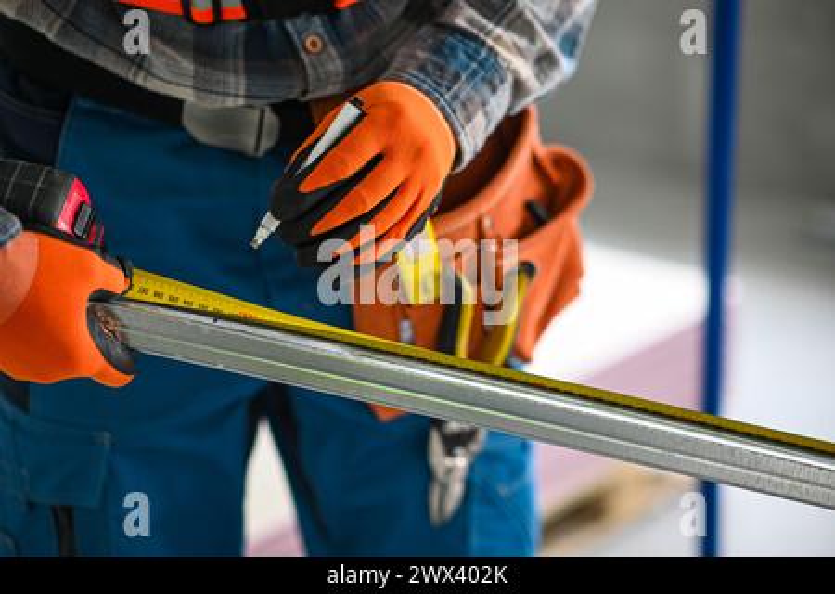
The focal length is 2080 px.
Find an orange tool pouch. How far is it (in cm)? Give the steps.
Position in the image: (505, 216)
Endpoints: (379, 416), (565, 149)
Size in pixels = √((565 - 379)² + (416 - 149)²) = 325 px
True size ≈ 28.7 cm
Distance = focal length × true size / size in pixels = 2080 × 28.7 / 325 = 183.7 cm
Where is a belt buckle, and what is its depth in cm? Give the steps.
Position in the image: (232, 127)
Endpoints: (182, 119), (279, 134)
Size in pixels = √((279 - 182)² + (134 - 119)²) = 98 px
True size ≈ 7.9 cm
Distance = focal length × true size / size in pixels = 2080 × 7.9 / 98 = 167.7 cm
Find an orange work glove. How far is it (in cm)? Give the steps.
Position in the image: (368, 177)
Endpoints: (294, 245), (440, 112)
Size in pixels = √((440 - 294)² + (245 - 112)²) = 197 px
True size ≈ 14.8 cm
Distance = focal length × true size / size in pixels = 2080 × 14.8 / 197 = 156.3 cm
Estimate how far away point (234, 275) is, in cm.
170.3
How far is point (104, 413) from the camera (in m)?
1.763
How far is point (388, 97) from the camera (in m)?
1.562
